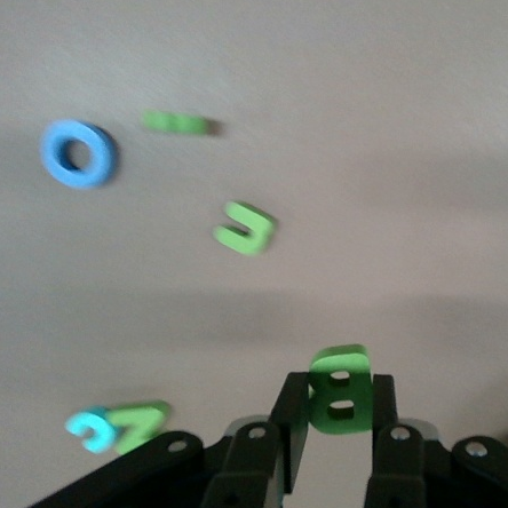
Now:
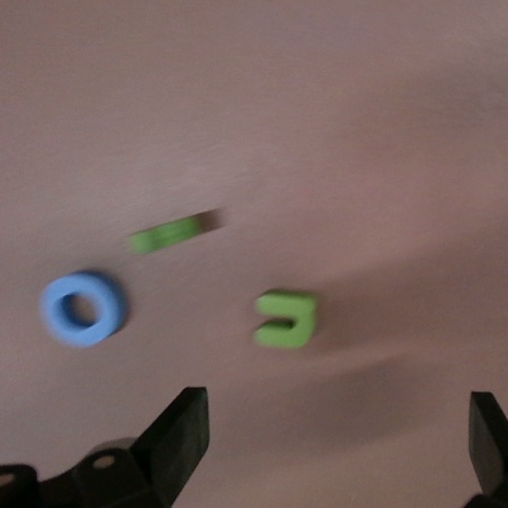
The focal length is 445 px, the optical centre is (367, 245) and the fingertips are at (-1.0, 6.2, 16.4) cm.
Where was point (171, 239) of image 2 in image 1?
[176, 129]
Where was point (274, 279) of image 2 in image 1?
[247, 194]
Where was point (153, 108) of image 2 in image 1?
[206, 19]
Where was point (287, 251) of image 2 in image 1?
[267, 176]
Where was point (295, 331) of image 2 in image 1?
[249, 242]
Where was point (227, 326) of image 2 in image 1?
[195, 216]
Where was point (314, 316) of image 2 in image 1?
[267, 236]
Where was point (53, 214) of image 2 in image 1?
[85, 66]
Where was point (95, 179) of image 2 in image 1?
[133, 53]
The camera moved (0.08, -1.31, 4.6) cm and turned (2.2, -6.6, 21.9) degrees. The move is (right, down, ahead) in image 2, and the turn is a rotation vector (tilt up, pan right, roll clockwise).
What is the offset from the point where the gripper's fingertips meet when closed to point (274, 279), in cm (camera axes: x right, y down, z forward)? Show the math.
In image 1: (247, 194)
Lens distortion: small
Without the rotation = (247, 194) rotated by (-2.2, 6.6, -21.9) degrees = (293, 249)
Parallax in y = 249 - 279 = -30 px
Pixels from centre = 249 - 245 = 4 px
Depth = (focal length * move down - pixels from centre * move ahead) / parallax = (445 * (-1.31) - 4 * 4.6) / (-30) = (-582.95 - 18.4) / (-30) = -601.35 / (-30) = 20.0 cm
Right of the camera = (x - centre x) * depth / focal length = (274 - 367) * 20.0 / 445 = -4.2 cm
Down from the camera = (y - centre y) * depth / focal length = (279 - 245) * 20.0 / 445 = 1.5 cm
From the fingertips = (right, down, depth) - fingertips = (-4.2, 1.5, 20.0) - (-1.0, 6.2, 16.4) = (-3.2, -4.7, 3.6) cm
Is that point where the fingertips would close? no
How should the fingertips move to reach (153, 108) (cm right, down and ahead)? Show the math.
In image 1: (206, 19)
Lens distortion: small
Without the rotation = (206, 19) rotated by (-2.2, 6.6, -21.9) degrees = (198, 111)
Parallax in x = 198 - 153 = 45 px
Pixels from centre = 198 - 367 = -169 px
Depth = (focal length * move right - pixels from centre * move ahead) / parallax = (445 * 0.08 - (-169) * 4.6) / 45 = (35.6 - (-777.4)) / 45 = 813 / 45 = 18.1 cm
Right of the camera = (x - centre x) * depth / focal length = (153 - 367) * 18.1 / 445 = -8.7 cm
Down from the camera = (y - centre y) * depth / focal length = (108 - 245) * 18.1 / 445 = -5.6 cm
From the fingertips = (right, down, depth) - fingertips = (-8.7, -5.6, 18.1) - (-1.0, 6.2, 16.4) = (-7.7, -11.8, 1.7) cm
Is that point where the fingertips would close? no
